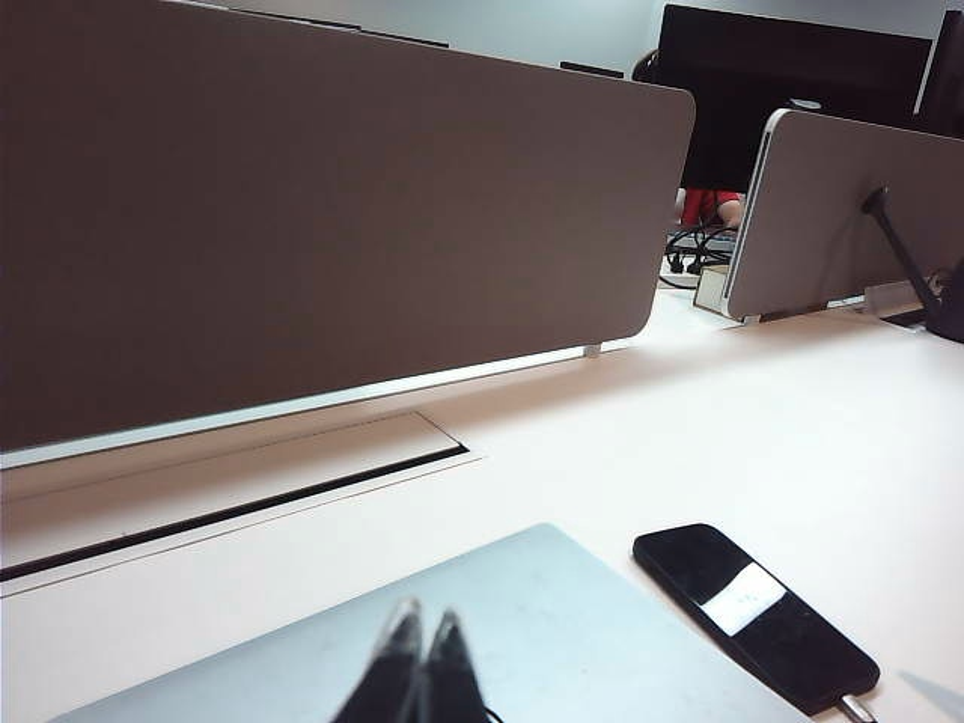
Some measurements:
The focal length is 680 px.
The approach depth from the fingertips to the phone is about 26.0cm.
The lateral move that lines the hand up with the phone is 17.7cm to the right.
